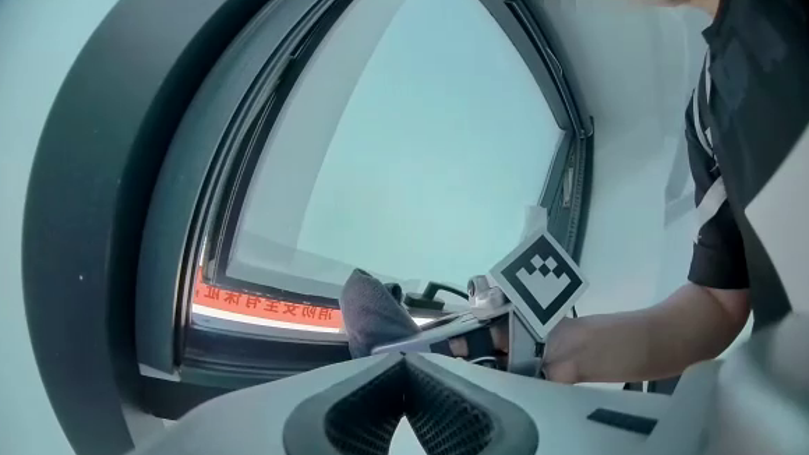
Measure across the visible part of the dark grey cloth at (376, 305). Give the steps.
Real size ≈ 5.9 cm
Opposite edges: (344, 320), (399, 296)
Size in the image = sqrt((399 - 344)^2 + (320 - 296)^2) = 60 px
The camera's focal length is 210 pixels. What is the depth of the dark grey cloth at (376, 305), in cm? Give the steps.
Depth = focal length * real size / size in the image = 210 * 5.9 / 60 = 20.6 cm
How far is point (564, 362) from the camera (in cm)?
14.4
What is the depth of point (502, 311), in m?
0.15
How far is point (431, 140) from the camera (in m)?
0.39
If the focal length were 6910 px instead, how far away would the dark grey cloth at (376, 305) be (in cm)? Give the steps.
Depth = focal length * real size / size in the image = 6910 * 5.9 / 60 = 679.5 cm
